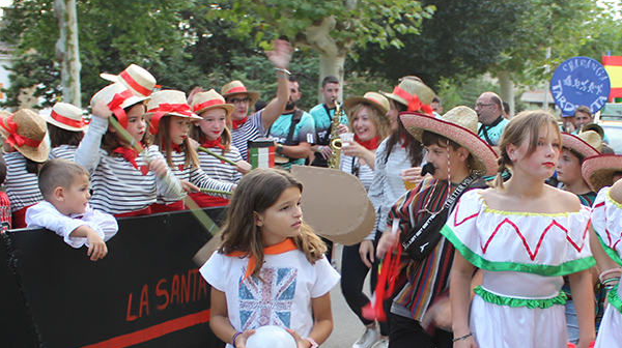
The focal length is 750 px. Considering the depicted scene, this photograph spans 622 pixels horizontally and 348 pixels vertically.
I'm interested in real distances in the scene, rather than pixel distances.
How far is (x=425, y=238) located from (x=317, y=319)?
0.78 m

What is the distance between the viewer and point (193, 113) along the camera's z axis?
16.5 ft

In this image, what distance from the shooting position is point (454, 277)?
3014 millimetres

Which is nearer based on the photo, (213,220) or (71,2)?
(213,220)

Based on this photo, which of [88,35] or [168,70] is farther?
[168,70]

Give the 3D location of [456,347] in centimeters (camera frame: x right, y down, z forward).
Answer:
(56, 67, 294)

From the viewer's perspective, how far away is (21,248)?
2.80 metres

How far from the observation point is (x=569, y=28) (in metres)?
25.5

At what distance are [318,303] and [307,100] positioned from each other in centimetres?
1903

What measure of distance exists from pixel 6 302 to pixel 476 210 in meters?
1.85

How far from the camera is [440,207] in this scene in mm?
3425

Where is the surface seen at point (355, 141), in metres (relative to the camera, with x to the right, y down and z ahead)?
(0.32, -0.24, 5.52)

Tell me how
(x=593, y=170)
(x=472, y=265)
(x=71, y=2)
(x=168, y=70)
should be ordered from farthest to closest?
(x=168, y=70) > (x=71, y=2) > (x=593, y=170) > (x=472, y=265)

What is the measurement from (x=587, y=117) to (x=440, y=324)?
799cm

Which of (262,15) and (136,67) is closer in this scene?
(136,67)

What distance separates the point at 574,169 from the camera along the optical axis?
4561 mm

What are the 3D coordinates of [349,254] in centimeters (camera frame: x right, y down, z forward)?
(26, 53, 497)

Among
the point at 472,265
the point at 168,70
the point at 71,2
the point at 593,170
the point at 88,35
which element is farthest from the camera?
the point at 168,70

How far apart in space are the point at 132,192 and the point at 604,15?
30.3 meters

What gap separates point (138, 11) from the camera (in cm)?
1132

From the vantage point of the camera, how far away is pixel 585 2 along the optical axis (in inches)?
1022

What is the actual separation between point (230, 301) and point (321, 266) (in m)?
0.37

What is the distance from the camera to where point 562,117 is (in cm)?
1158
